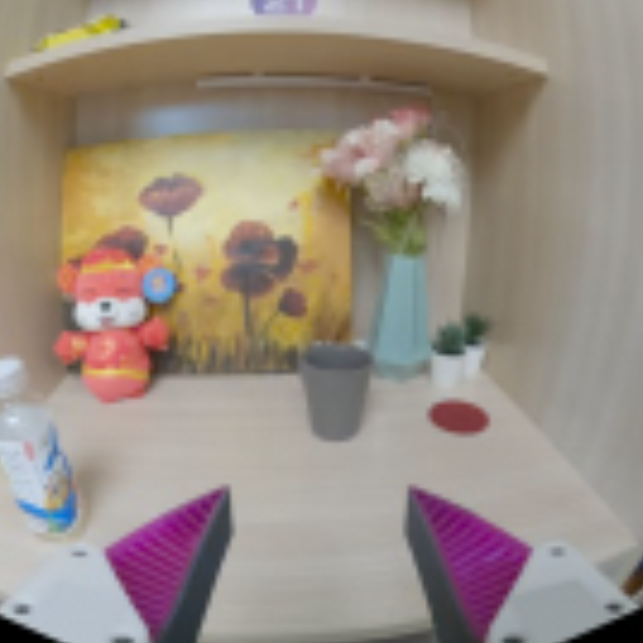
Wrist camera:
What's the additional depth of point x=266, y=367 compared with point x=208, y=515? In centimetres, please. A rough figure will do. 55
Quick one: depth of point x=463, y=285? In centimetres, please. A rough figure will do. 79
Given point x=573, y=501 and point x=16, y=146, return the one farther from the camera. point x=16, y=146
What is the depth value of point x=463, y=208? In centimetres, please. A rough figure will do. 75
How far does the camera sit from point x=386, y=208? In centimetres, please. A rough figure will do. 61
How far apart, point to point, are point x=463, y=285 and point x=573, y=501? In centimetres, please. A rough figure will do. 49
